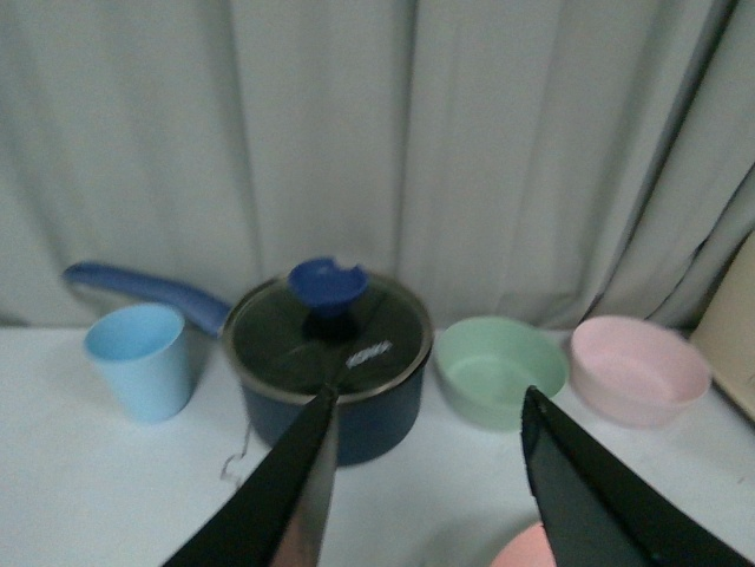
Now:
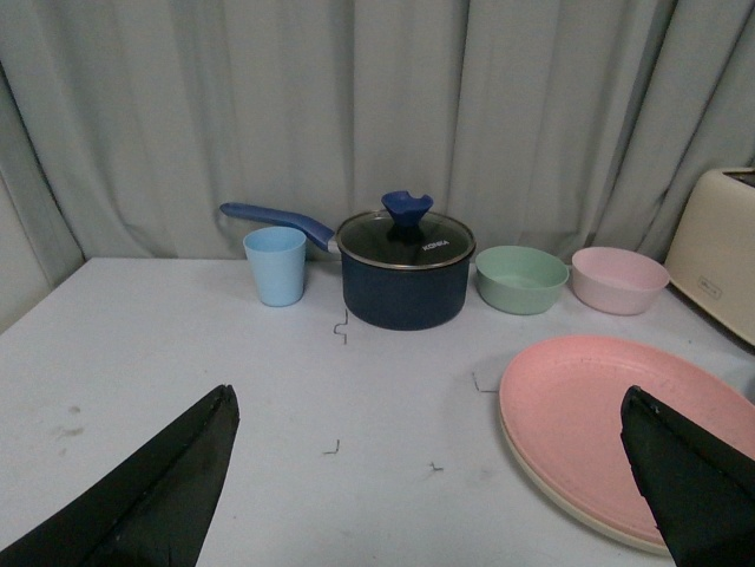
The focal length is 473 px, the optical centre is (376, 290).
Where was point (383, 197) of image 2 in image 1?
[293, 273]
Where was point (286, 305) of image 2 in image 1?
[160, 420]
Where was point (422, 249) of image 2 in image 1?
[349, 364]
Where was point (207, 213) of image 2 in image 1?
[49, 276]
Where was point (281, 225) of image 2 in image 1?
[151, 301]
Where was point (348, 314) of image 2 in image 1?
[250, 435]
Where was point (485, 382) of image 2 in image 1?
out of view
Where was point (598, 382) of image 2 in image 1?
out of view
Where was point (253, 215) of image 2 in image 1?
[110, 284]
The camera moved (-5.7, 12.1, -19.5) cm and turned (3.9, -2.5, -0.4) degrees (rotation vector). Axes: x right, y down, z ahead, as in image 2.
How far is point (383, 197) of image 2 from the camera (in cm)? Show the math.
Match in image 1: (293, 273)
Lens distortion: small
Corrected for the turn = (293, 273) rotated by (-3.9, 2.5, 0.4) degrees = (314, 305)
Shift in y = 305 - 197 = 108 px
Pixels from centre = 305 - 290 = 15 px
Depth = (focal length * move down - pixels from centre * move ahead) / shift = (473 * 12.1 - 15 * (-19.5)) / 108 = (5723.3 - (-292.5)) / 108 = 6015.8 / 108 = 55.7 cm
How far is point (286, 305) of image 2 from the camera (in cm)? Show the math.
Match in image 1: (160, 420)
Lens distortion: small
Corrected for the turn = (160, 420) rotated by (-3.9, 2.5, 0.4) degrees = (179, 451)
Shift in y = 451 - 305 = 146 px
Pixels from centre = 451 - 290 = 161 px
Depth = (focal length * move down - pixels from centre * move ahead) / shift = (473 * 12.1 - 161 * (-19.5)) / 146 = (5723.3 - (-3139.5)) / 146 = 8862.8 / 146 = 60.7 cm
